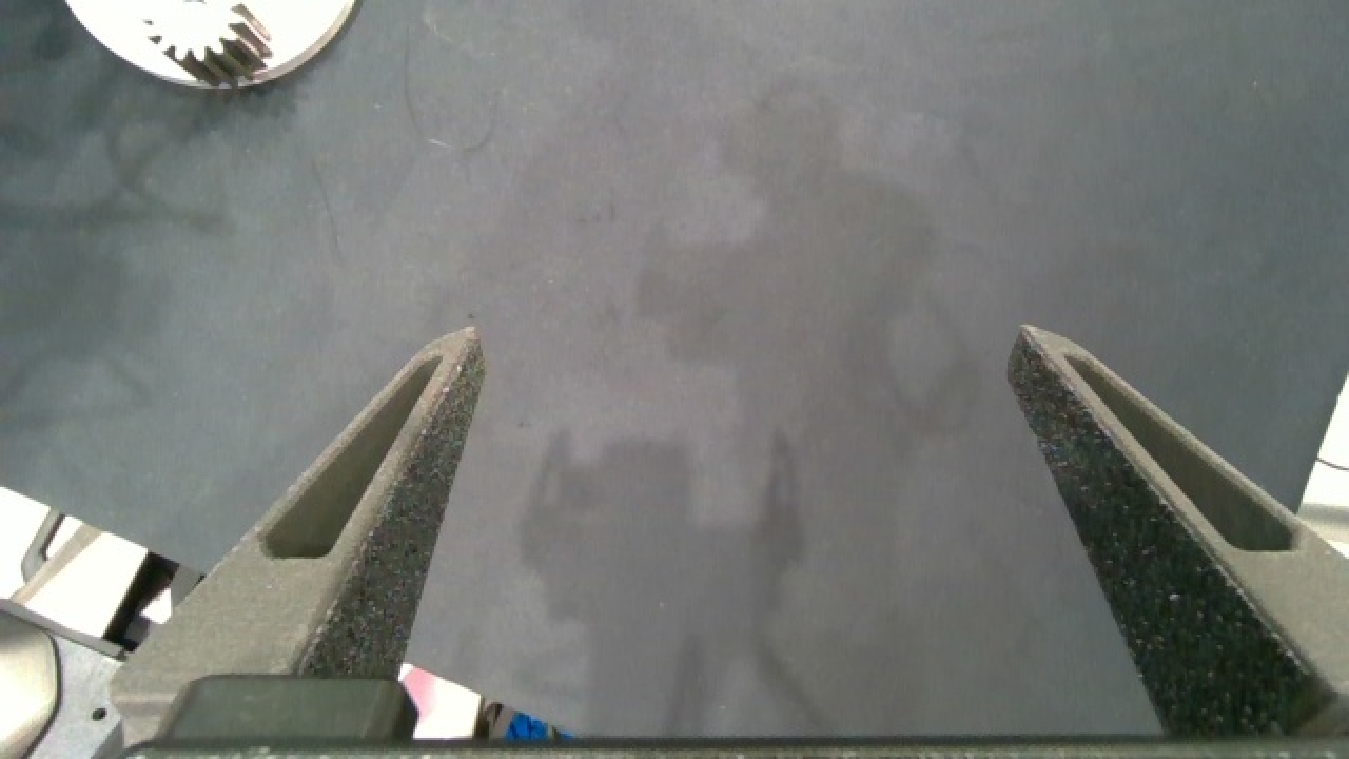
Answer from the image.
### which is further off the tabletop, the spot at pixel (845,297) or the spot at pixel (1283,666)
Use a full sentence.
Of the spot at pixel (845,297) and the spot at pixel (1283,666), the spot at pixel (1283,666) is higher.

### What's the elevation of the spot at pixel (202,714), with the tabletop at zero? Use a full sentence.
The spot at pixel (202,714) is 26.7 cm above the tabletop.

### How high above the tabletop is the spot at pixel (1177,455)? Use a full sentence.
Relative to the tabletop, the height of the spot at pixel (1177,455) is 24.3 cm.

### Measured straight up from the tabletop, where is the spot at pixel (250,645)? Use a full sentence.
Measured up from the tabletop, the spot at pixel (250,645) is at 26.0 cm.

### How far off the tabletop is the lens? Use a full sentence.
The lens's height over the tabletop is 33.1 cm.

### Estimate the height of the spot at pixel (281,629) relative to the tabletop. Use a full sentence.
The spot at pixel (281,629) is 25.9 cm above the tabletop.

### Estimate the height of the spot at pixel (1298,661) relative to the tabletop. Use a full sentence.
Measured up from the tabletop, the spot at pixel (1298,661) is at 26.8 cm.

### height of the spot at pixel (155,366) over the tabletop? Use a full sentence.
Measured up from the tabletop, the spot at pixel (155,366) is at 0.0 cm.

